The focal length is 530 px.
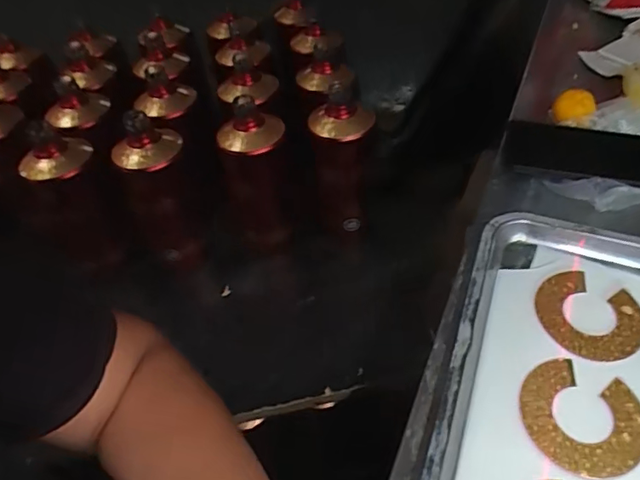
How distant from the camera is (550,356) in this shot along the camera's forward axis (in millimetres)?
389

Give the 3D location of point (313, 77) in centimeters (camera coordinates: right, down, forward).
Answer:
(-0.7, -20.9, 68.6)

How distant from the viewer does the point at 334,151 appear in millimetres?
608

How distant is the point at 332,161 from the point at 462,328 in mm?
290

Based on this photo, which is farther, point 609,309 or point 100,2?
point 100,2

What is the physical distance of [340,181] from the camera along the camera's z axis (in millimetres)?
642

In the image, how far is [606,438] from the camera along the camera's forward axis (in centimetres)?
34.4

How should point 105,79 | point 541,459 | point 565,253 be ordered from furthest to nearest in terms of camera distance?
point 105,79 > point 565,253 > point 541,459

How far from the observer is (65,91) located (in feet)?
2.199

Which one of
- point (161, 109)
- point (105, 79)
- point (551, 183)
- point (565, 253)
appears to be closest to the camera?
point (565, 253)

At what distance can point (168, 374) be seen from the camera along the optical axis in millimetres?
349

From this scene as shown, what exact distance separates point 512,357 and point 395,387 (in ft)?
0.670

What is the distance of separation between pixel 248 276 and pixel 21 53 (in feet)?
1.592

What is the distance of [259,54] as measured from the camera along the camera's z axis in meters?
0.788

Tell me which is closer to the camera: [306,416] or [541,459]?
[541,459]

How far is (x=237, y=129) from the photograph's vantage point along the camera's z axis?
1.971ft

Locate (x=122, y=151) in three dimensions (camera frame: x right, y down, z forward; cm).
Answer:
(-21.5, -9.8, 60.1)

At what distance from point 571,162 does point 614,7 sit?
38.7 cm

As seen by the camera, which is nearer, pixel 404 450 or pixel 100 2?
pixel 404 450

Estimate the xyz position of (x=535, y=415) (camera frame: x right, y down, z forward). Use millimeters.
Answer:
(151, 123, 360)

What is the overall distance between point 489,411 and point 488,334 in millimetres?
60

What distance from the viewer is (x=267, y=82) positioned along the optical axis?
689mm

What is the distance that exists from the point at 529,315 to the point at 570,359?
4.5 centimetres
